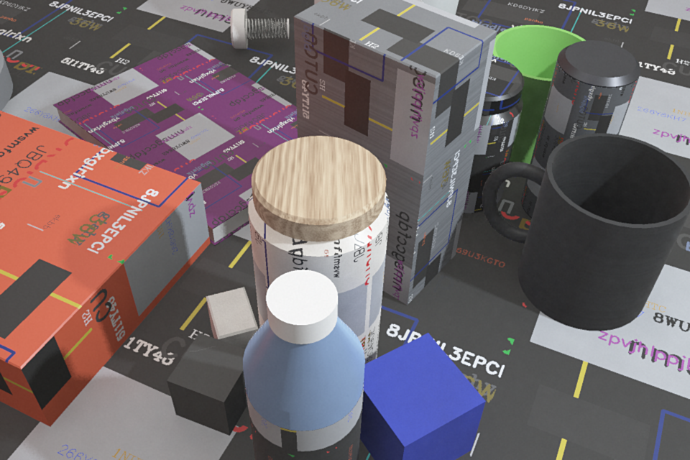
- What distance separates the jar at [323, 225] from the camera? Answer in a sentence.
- The jar at [323, 225] has a depth from the camera of 33.5 centimetres.
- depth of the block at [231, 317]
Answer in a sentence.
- The range from the camera to the block at [231, 317] is 44.1 centimetres.
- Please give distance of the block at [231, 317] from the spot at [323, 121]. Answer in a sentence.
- The distance separating the block at [231, 317] and the spot at [323, 121] is roughly 13.1 centimetres.
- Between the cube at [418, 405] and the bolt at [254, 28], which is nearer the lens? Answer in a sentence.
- Of the bolt at [254, 28] and the cube at [418, 405], the camera is closer to the cube.
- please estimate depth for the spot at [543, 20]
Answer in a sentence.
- The camera's distance to the spot at [543, 20] comes out to 77.7 centimetres.
